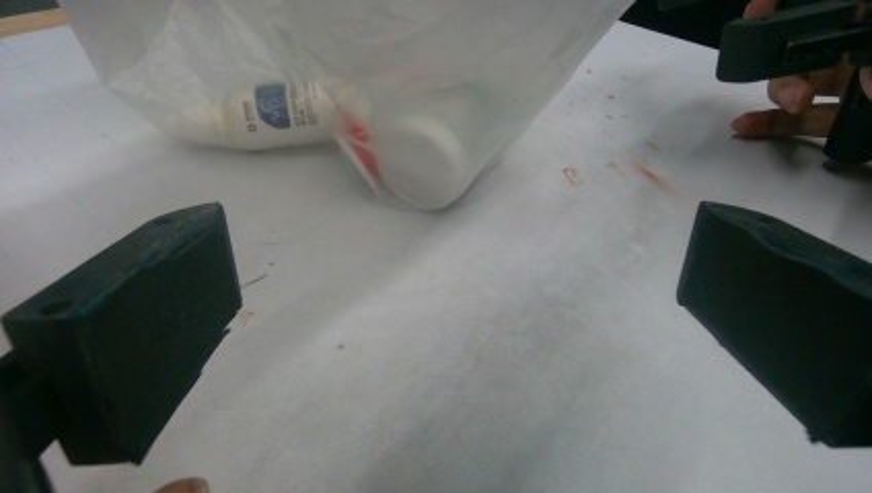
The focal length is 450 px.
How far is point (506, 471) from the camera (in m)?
0.131
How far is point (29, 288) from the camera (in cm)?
15.9
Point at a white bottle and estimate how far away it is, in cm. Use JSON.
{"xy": [276, 116], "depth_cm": 21.0}
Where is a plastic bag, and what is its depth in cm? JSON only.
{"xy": [418, 79], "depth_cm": 18.6}
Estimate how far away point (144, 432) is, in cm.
6.1
